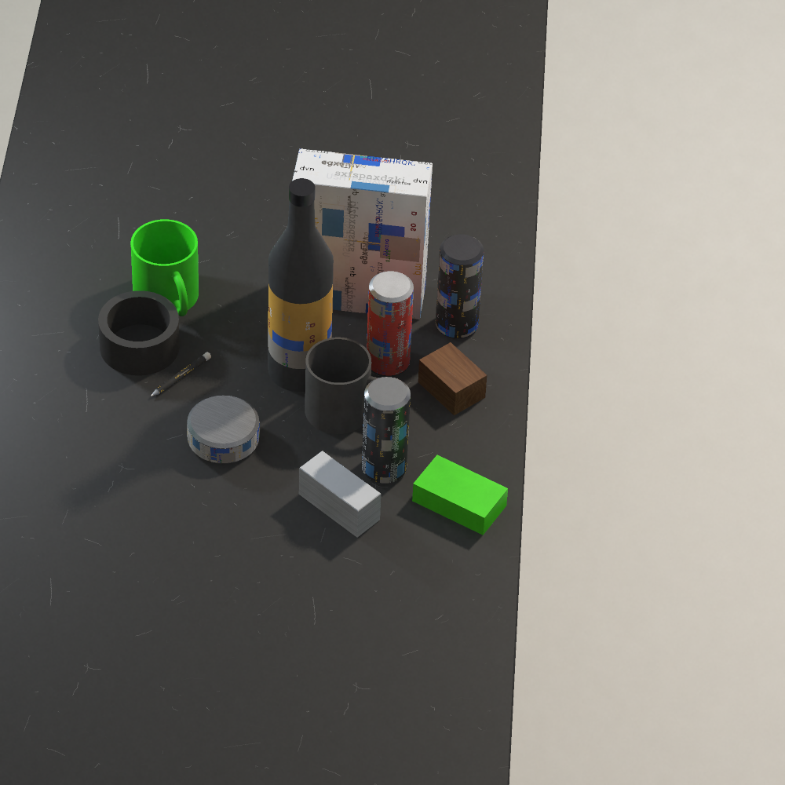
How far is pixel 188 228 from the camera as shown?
3.738 m

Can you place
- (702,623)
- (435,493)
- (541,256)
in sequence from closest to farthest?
(435,493) < (702,623) < (541,256)

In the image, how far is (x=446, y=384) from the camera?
363.7 cm

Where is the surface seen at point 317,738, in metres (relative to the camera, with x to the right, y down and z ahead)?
(-0.082, 0.377, 3.321)

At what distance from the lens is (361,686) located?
337.2cm

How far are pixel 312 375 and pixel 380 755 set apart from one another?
500 millimetres

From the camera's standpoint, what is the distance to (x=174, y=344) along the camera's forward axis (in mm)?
3686

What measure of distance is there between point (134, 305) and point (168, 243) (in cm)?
10.2

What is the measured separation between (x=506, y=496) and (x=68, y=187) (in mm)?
761

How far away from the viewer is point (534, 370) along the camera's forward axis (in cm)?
478.9

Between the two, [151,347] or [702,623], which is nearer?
[151,347]

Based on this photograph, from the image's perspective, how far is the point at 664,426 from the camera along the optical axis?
15.470ft

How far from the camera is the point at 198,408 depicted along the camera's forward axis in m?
3.603

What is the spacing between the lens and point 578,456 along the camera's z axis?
4.667 m

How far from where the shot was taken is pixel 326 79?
406.8 cm

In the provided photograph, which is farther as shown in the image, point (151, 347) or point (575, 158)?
point (575, 158)

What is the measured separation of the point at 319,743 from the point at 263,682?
0.342ft

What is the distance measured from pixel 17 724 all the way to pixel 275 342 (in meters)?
0.589

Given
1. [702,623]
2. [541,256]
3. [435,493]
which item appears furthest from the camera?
[541,256]

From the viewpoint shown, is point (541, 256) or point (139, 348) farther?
point (541, 256)

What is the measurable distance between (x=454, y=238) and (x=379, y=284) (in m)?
0.122

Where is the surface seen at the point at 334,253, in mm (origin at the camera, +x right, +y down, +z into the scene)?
(-71, -169, 3700)

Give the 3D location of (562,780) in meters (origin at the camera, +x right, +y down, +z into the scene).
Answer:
(0.237, 0.541, 4.248)
